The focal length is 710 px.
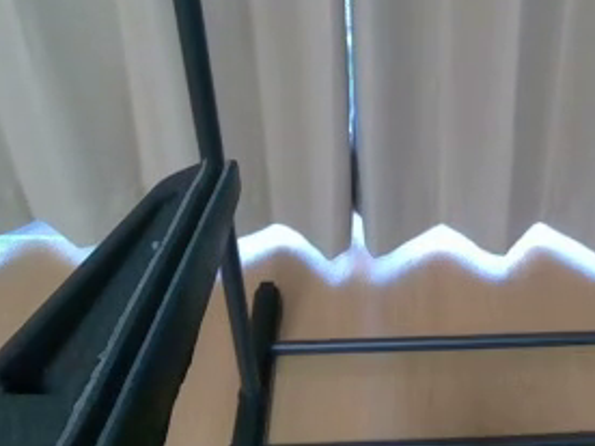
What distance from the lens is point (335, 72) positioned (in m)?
0.907

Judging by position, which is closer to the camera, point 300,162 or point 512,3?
point 512,3

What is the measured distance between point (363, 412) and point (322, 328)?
0.158 m

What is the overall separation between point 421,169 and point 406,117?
9.5 cm

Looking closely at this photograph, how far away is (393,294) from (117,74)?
1.604 ft

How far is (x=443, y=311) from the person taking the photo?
1026 mm

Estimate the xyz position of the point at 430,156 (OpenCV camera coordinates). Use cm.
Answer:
(19.1, -9.7, 100.7)

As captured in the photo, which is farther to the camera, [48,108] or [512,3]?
[48,108]

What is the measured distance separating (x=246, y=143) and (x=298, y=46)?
0.185 metres

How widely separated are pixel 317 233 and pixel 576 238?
15.73 inches

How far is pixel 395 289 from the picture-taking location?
3.522 ft

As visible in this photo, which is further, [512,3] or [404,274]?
[404,274]

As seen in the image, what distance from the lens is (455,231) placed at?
108.1 centimetres

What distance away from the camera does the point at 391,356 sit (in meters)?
0.968

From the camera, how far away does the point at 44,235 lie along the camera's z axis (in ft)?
3.949

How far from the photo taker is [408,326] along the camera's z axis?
1014 mm

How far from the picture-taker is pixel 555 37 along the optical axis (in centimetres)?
85.5

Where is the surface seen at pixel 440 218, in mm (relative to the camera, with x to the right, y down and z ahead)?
(222, -7, 1082)

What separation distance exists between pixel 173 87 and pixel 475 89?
390mm

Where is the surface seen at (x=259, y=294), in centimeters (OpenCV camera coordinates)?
(-5.0, 10.1, 104.4)

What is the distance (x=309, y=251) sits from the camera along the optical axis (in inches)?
44.80
